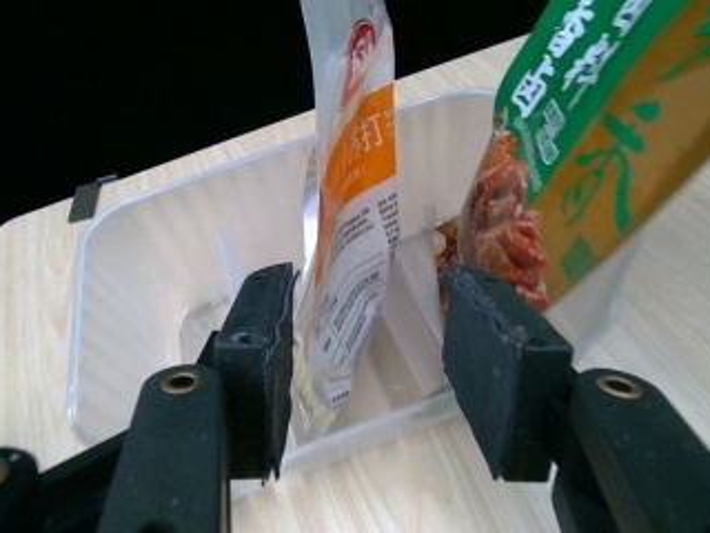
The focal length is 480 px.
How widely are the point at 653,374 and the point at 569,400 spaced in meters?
0.218

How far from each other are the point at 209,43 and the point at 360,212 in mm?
720

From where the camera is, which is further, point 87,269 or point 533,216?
point 87,269

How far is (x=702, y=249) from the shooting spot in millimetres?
296

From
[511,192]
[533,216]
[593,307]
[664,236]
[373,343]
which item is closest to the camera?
[533,216]

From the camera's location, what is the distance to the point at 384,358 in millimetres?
275

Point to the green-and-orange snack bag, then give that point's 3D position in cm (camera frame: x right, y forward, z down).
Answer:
(611, 134), at (8.1, 15.8, -4.2)

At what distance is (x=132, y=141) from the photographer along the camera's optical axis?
2.824 ft

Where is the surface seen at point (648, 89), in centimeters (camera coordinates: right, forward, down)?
(8.5, 14.6, -5.1)

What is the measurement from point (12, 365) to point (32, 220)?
14.7cm

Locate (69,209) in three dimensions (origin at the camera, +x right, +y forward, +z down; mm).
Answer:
(-245, 395, -49)

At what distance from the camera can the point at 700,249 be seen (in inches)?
11.66

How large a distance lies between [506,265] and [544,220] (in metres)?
0.026

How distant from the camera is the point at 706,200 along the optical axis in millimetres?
318

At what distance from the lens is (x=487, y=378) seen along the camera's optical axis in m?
0.084

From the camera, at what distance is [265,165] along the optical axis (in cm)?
26.2

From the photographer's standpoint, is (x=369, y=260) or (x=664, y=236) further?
(x=664, y=236)

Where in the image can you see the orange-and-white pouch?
[349,212]

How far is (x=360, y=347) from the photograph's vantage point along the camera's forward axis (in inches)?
8.62
